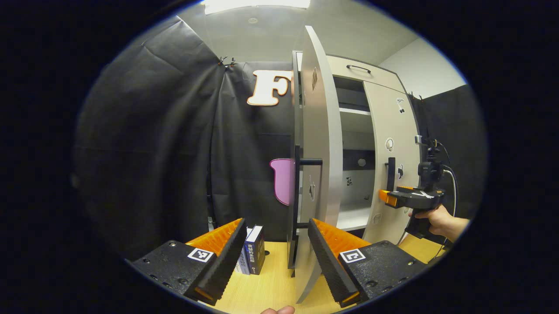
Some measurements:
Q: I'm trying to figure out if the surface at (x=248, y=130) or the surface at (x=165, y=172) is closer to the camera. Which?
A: the surface at (x=165, y=172)
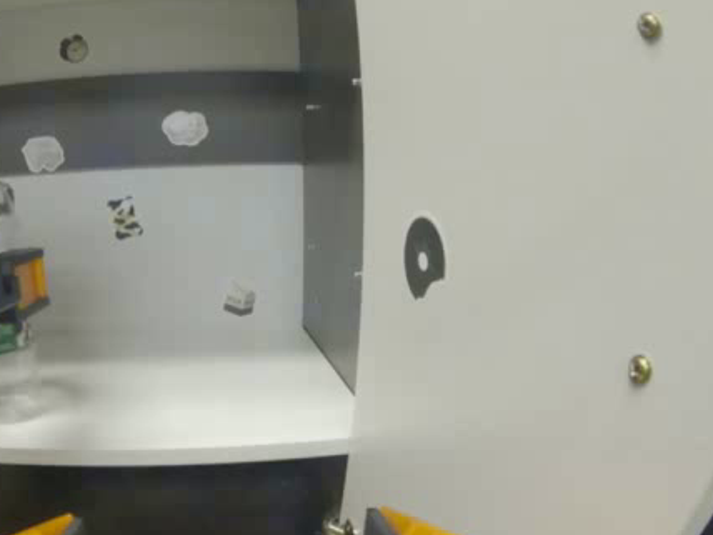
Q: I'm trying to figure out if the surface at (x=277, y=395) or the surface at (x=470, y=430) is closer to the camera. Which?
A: the surface at (x=470, y=430)
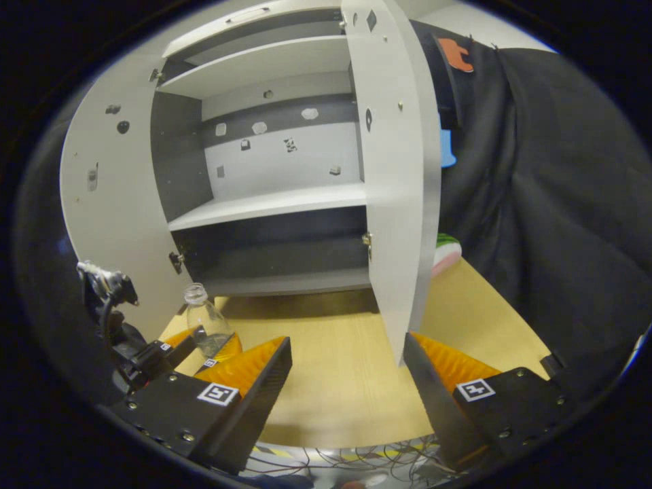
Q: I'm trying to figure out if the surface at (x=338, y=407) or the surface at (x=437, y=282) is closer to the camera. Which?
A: the surface at (x=338, y=407)
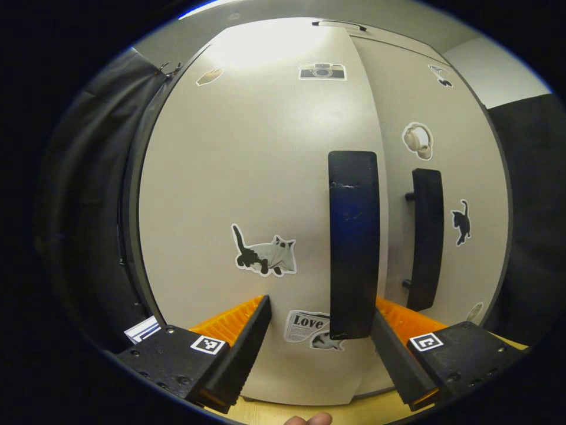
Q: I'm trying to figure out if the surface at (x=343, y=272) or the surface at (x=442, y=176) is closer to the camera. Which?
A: the surface at (x=343, y=272)
